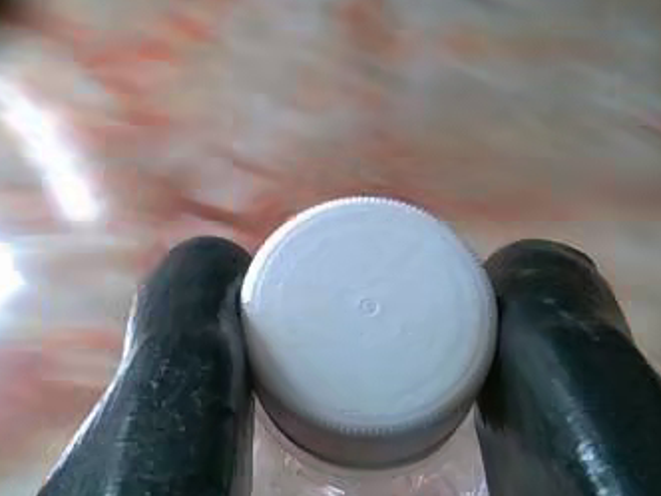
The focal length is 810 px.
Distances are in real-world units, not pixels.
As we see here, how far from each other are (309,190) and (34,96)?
6.60 inches

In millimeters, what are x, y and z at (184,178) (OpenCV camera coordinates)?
(-67, -32, 368)

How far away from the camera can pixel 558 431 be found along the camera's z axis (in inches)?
2.76

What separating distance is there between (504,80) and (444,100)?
3.2cm

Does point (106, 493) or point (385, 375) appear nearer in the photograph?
point (106, 493)

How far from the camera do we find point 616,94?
0.380 m

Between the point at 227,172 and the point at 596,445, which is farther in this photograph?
the point at 227,172

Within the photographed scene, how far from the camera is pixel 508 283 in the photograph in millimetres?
94

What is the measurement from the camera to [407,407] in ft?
0.275

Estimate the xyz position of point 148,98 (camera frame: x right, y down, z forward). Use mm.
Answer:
(-93, -76, 409)

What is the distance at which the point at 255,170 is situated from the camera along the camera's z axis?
0.368 metres

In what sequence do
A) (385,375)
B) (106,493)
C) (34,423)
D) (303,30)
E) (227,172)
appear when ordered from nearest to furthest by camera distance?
(106,493), (385,375), (34,423), (227,172), (303,30)

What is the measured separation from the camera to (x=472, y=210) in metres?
0.341

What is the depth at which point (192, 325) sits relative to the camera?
80 mm

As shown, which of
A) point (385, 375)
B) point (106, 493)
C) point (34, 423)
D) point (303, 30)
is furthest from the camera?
point (303, 30)

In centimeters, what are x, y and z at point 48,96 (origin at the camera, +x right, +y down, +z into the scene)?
(-14.8, -7.9, 41.7)

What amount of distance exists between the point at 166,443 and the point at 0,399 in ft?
0.864

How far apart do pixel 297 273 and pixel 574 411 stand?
0.116 feet

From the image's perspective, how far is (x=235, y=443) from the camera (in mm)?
68

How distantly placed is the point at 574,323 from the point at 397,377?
0.019m

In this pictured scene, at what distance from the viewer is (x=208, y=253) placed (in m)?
0.096

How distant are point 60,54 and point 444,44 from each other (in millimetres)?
210

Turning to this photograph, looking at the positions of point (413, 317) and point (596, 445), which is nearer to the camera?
point (596, 445)
